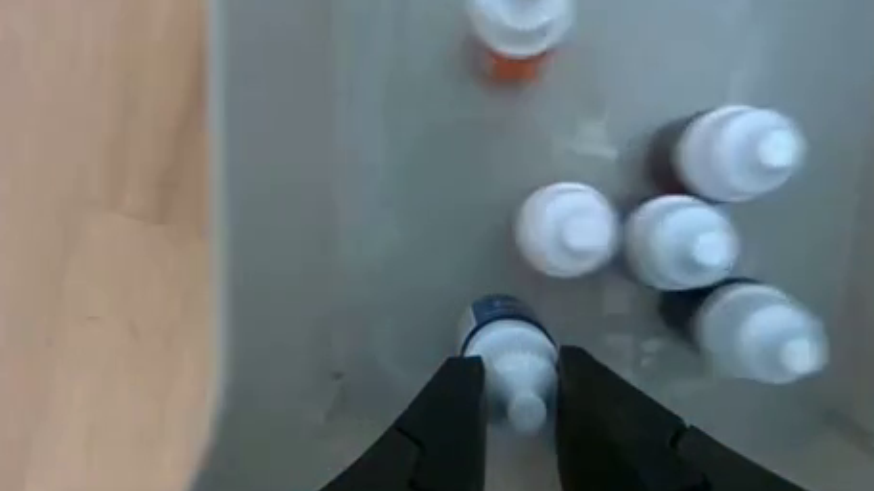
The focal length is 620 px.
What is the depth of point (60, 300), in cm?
15.2
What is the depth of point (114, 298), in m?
0.152
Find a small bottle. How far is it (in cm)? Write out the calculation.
Position in the image: (566, 223)
Edge pixels: (566, 183), (566, 277)
Apparent size = 277 − 183 = 94 px
Real size ≈ 1.7 cm
Distance from the camera = focal length × real size / apparent size = 620 × 1.7 / 94 = 11.2 cm
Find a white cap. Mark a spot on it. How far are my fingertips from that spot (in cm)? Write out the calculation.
Where the fingertips would meet: at (516, 372), depth ≈ 10.9 cm
White cap: at (742, 148), depth ≈ 10.9 cm
Forward = object depth − fingertip depth = 10.9 − 10.9 = 0.0 cm
Right of the fingertips ≈ 4.0 cm
Down from the fingertips ≈ -3.9 cm
Total distance = √(forward² + right² + down²) = √(0.0² + 4.0² + (-3.9)²) = 5.6 cm
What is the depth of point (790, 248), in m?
0.143
